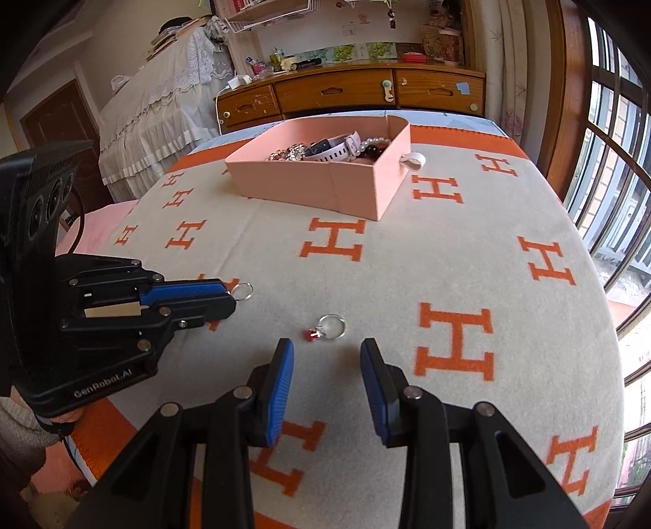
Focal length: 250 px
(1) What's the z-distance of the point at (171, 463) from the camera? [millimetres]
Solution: roughly 43 mm
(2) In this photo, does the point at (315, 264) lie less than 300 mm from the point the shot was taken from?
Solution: yes
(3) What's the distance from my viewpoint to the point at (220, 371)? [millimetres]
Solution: roughly 138 mm
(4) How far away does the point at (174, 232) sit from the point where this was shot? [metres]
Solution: roughly 0.253 m
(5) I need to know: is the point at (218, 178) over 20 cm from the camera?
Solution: yes
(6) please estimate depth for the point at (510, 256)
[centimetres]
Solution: roughly 14.6 cm
